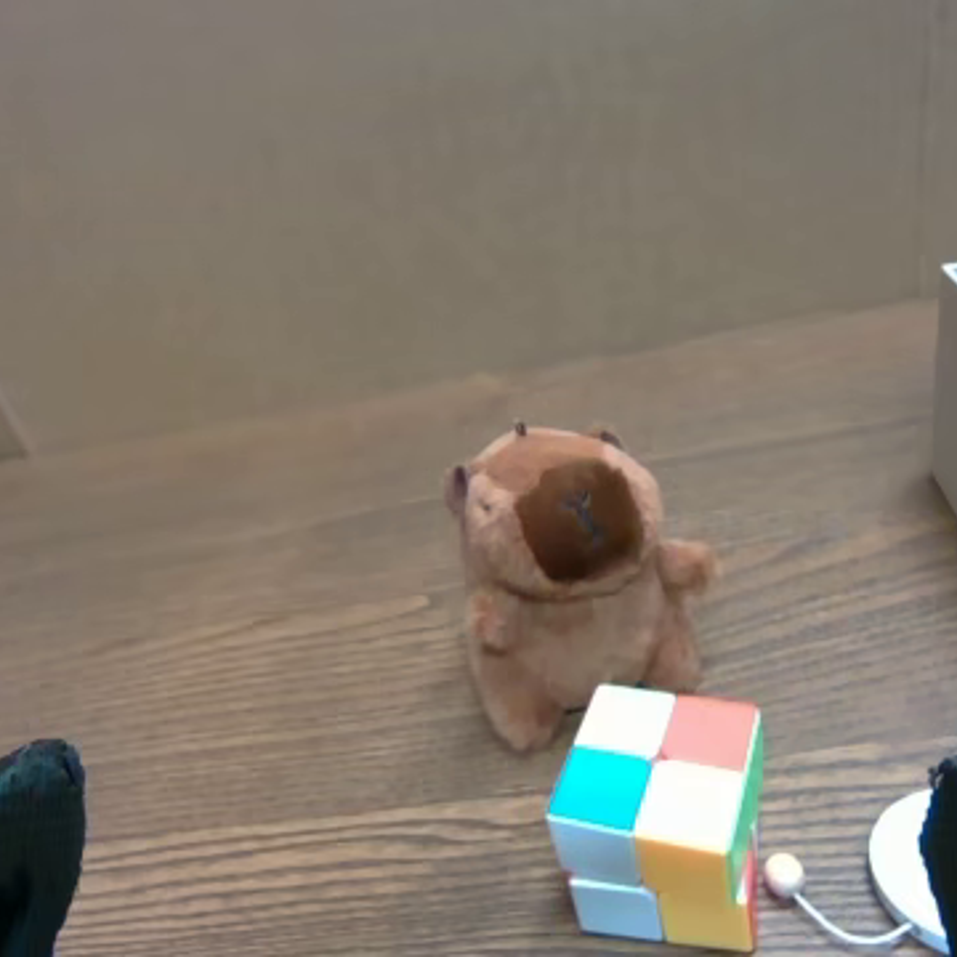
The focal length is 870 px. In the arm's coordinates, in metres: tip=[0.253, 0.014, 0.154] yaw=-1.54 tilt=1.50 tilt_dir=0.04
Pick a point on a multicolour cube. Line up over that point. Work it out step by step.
Multicolour cube: pixel (657, 788)
Where the gripper would land: below the image
Offset right in the image ≈ 0.018 m
Offset up in the image ≈ 0.093 m
Image right, in the arm's axes = (cos(yaw), sin(yaw)) = (cos(-1.54), sin(-1.54)) = (0.031, -1.000)
Image up, in the arm's axes = (-sin(yaw), cos(yaw)) = (1.000, 0.031)
Move = offset right · image right + offset up · image up = 0.018 · (0.031, -1.000) + 0.093 · (1.000, 0.031) = (0.094, -0.015) m
Target = tip + move = (0.253, 0.014) + (0.094, -0.015) = (0.347, -0.001) m
Distance to move = √(0.094² + (-0.015)²) = 0.095 m
Already lined up (within 0.02 m)? 0.095 ≥ 0.02, so no
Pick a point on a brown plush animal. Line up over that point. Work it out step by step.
Brown plush animal: pixel (580, 583)
Where the gripper would land: below the image
Offset right in the image ≈ 0.005 m
Offset up in the image ≈ 0.160 m
Image right, in the arm's axes = (cos(yaw), sin(yaw)) = (cos(-1.54), sin(-1.54)) = (0.031, -1.000)
Image up, in the arm's axes = (-sin(yaw), cos(yaw)) = (1.000, 0.031)
Move = offset right · image right + offset up · image up = 0.005 · (0.031, -1.000) + 0.160 · (1.000, 0.031) = (0.160, 0.000) m
Target = tip + move = (0.253, 0.014) + (0.160, 0.000) = (0.413, 0.014) m
Distance to move = √(0.160² + 0.000²) = 0.160 m
Already lined up (within 0.02 m)? 0.160 ≥ 0.02, so no
